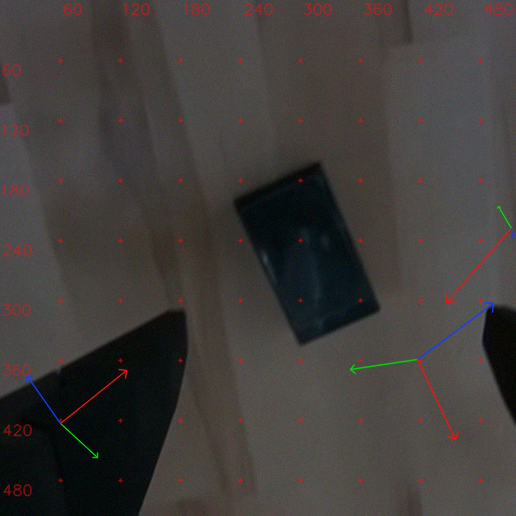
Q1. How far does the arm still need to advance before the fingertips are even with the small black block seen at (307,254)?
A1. 0.062 meters

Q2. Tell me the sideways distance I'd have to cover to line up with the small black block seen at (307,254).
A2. 0.010 meters to the left

